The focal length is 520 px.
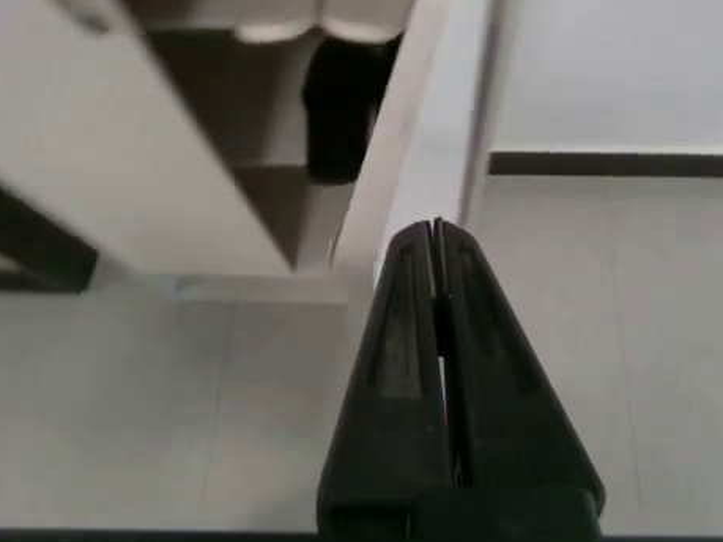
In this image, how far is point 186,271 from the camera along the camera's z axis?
3.060 ft

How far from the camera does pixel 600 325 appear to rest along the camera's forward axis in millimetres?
948

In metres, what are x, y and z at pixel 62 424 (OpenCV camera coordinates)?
(-0.577, 0.298, 1.033)

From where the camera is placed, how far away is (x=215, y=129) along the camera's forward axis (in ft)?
2.458

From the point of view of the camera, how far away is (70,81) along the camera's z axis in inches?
19.24

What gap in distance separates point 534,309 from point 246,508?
2.122ft

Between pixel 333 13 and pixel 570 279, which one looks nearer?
pixel 333 13

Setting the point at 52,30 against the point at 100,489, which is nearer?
the point at 52,30

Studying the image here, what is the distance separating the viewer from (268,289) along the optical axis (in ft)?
3.482

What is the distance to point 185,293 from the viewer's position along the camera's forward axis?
3.582 feet

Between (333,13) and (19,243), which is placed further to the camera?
(19,243)

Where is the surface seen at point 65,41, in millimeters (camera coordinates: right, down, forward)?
(-248, -193, 445)

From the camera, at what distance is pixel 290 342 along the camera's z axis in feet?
3.355

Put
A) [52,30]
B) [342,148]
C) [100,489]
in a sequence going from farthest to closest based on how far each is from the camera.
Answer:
[100,489], [342,148], [52,30]

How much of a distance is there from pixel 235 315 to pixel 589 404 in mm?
700

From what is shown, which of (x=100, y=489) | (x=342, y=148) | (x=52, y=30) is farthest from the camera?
(x=100, y=489)

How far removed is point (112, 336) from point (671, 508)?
3.614 ft

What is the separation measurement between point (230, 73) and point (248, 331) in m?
0.496

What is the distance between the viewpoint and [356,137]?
2.279ft

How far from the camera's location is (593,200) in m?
1.033

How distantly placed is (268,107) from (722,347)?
0.897 meters

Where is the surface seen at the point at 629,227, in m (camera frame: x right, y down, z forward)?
(0.542, -0.087, 0.999)

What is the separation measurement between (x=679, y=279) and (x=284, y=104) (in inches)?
31.38
